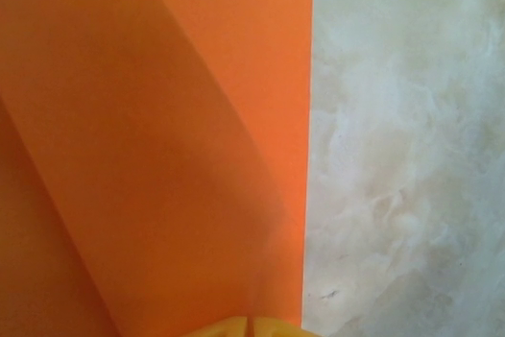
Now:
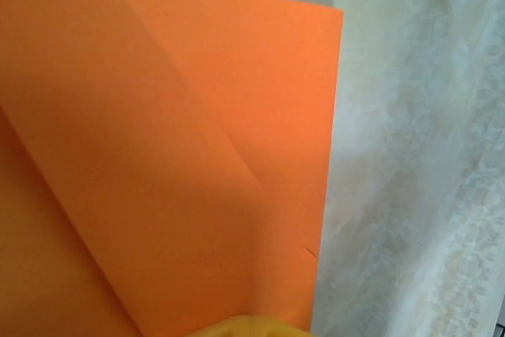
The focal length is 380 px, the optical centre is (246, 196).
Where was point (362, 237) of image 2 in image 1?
[398, 225]
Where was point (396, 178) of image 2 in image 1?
[439, 175]
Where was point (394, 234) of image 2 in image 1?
[433, 239]
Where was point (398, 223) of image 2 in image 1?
[439, 229]
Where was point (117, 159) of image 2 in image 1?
[173, 32]
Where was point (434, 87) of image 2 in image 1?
[486, 95]
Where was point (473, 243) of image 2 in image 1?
out of view
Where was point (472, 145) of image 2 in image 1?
out of view
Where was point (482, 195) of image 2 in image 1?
out of view
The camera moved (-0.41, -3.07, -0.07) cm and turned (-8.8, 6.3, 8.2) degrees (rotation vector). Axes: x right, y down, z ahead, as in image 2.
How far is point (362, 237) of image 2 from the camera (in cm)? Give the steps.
In image 1: (398, 225)
Lens distortion: small
Without the rotation = (398, 225) rotated by (8.8, -6.3, -8.2) degrees = (350, 148)
Parallax in y = 148 - 237 = -89 px
Pixels from centre = 148 - 196 = -48 px
Depth = (focal length × move down - pixels from centre × move ahead) / parallax = (380 × (-3.07) - (-48) × (-0.07)) / (-89) = (-1166.6 - 3.36) / (-89) = -1169.96 / (-89) = 13.1 cm
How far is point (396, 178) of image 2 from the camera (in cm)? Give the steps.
In image 1: (439, 175)
Lens distortion: small
Without the rotation = (439, 175) rotated by (8.8, -6.3, -8.2) degrees = (384, 94)
Parallax in y = 94 - 178 = -84 px
Pixels from centre = 94 - 196 = -102 px
Depth = (focal length × move down - pixels from centre × move ahead) / parallax = (380 × (-3.07) - (-102) × (-0.07)) / (-84) = (-1166.6 - 7.14) / (-84) = -1173.74 / (-84) = 14.0 cm
